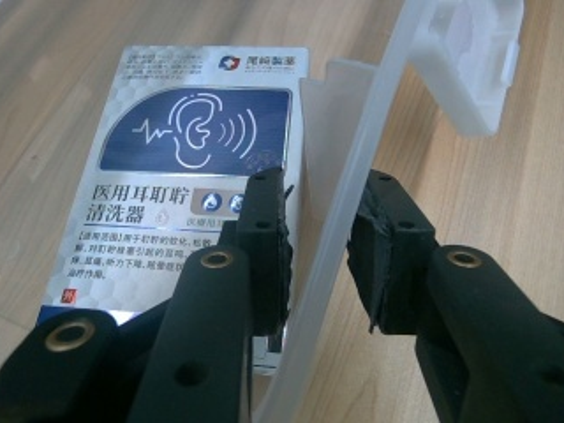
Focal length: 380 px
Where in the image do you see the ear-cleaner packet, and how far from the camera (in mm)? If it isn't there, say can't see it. (185,177), 149 mm
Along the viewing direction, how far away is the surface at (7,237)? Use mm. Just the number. 190
